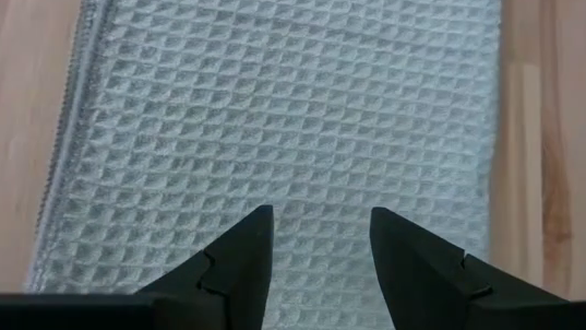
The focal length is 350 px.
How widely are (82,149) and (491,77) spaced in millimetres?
179

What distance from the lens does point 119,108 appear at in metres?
0.13

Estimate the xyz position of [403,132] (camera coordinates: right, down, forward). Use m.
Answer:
(0.048, -0.014, 0.154)

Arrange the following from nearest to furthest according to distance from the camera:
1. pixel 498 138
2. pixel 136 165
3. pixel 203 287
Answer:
pixel 203 287
pixel 136 165
pixel 498 138

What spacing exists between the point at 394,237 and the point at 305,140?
6.9cm

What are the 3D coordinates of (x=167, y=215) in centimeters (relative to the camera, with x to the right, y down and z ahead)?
(-4.7, 1.9, 13.1)

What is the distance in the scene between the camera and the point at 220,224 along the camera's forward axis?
0.443ft

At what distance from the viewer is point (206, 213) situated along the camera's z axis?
13.4cm

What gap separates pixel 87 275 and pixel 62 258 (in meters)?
0.01

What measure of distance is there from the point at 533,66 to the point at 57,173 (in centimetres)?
21.4

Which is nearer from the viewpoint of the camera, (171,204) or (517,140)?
(171,204)

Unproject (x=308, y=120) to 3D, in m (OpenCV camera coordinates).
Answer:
(0.006, -0.018, 0.147)

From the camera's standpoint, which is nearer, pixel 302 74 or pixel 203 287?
pixel 203 287

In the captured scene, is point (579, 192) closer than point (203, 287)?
No

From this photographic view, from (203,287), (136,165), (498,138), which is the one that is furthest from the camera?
(498,138)

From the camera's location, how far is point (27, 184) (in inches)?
4.98

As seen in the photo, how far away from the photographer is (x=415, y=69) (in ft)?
0.53

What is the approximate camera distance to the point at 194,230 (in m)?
0.13

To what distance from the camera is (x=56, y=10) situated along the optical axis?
137mm

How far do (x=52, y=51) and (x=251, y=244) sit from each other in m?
0.12

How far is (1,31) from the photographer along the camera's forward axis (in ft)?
0.43

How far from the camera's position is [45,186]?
0.13 meters
